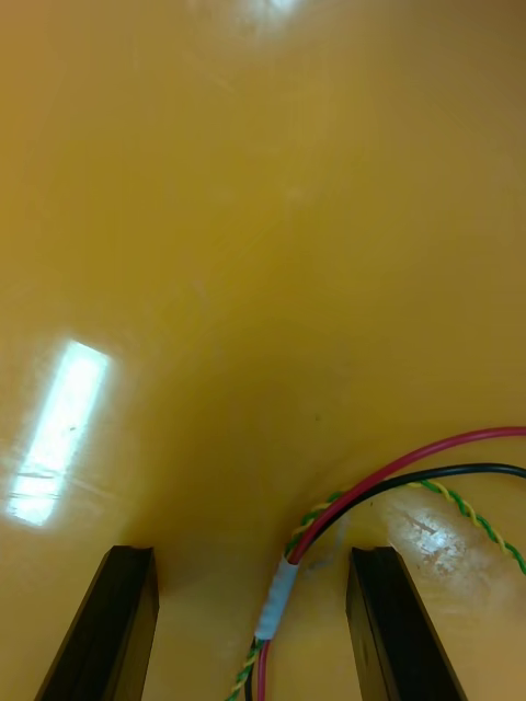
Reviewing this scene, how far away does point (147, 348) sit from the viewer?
0.090m

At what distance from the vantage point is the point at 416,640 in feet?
0.248

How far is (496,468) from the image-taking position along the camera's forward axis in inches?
3.79

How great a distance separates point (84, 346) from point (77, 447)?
0.078 ft

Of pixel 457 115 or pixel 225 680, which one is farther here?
pixel 225 680

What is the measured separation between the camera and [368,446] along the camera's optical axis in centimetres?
9.5

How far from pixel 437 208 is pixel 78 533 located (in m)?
0.107

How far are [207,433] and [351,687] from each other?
83mm

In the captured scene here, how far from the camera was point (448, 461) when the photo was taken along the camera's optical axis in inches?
3.79

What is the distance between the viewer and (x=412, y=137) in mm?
79

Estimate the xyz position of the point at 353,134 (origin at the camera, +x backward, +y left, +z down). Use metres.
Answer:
(-0.079, -0.018, -0.040)

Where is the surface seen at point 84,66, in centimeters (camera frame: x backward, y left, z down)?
(-7.6, 3.0, -5.1)

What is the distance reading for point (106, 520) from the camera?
0.101 m

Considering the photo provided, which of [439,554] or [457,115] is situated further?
[439,554]

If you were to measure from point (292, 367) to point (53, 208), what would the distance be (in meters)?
0.057

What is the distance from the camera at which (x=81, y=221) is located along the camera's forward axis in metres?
0.084

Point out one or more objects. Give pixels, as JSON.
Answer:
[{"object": "cable", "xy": [408, 457]}]
